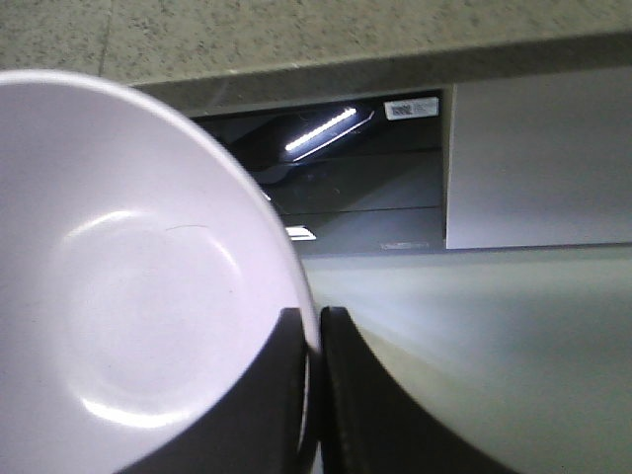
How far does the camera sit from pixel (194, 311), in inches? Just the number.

6.1

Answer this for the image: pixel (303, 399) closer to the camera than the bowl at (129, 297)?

yes

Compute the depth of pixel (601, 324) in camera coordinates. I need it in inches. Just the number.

40.2

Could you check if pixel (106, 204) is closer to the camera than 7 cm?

no

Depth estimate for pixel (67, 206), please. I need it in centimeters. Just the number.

15.0

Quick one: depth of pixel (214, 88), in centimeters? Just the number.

32.8

